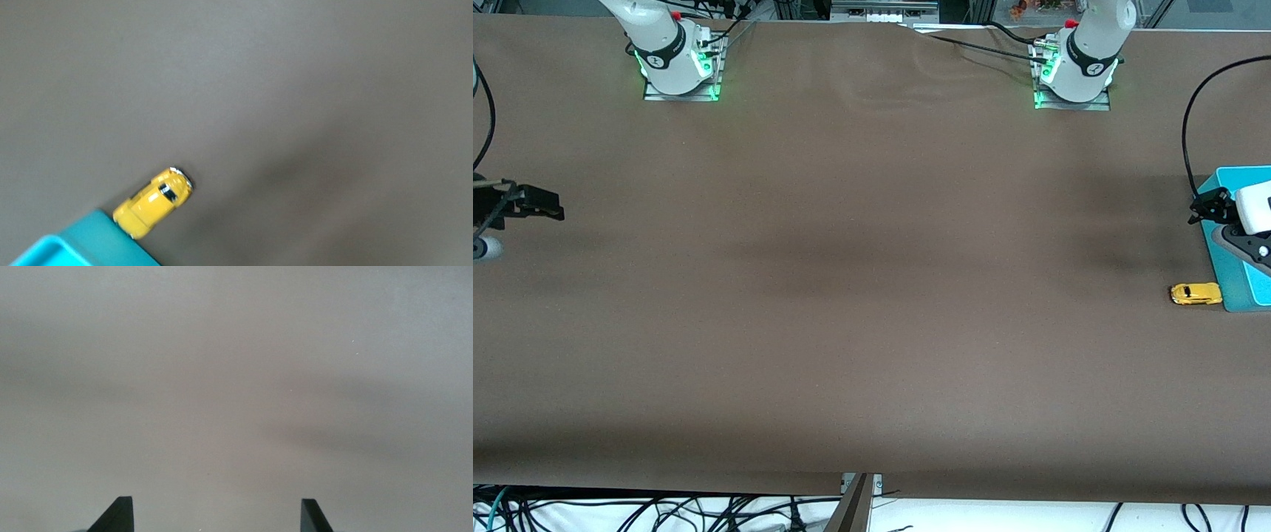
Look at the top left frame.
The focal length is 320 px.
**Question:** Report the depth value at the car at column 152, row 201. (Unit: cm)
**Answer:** approximately 38.5 cm

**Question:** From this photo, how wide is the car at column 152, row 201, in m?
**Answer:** approximately 0.043 m

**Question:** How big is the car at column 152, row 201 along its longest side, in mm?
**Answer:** approximately 108 mm

